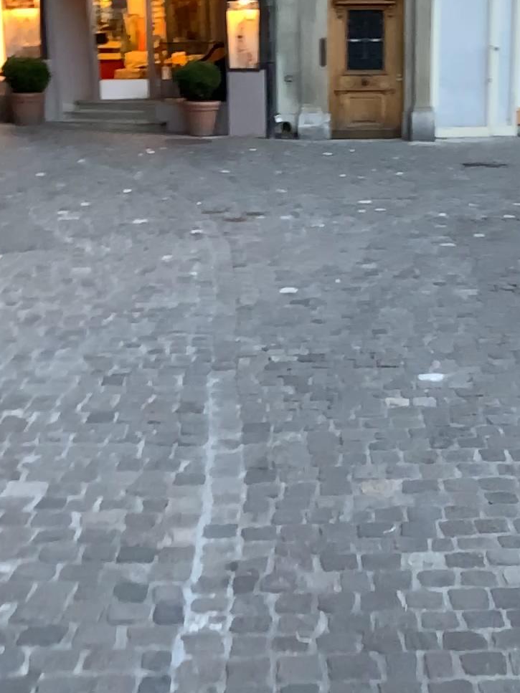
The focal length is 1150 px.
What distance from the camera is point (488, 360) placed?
14.8 feet

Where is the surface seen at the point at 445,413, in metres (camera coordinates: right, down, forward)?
(0.64, 0.23, 3.97)

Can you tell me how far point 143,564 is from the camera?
2942mm

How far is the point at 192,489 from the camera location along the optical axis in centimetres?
341

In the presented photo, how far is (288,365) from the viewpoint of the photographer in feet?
14.9

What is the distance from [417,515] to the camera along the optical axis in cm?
316

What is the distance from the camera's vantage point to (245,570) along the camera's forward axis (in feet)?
9.51

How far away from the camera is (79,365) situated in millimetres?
4582

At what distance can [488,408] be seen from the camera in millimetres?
4002

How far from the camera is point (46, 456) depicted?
3.65 m
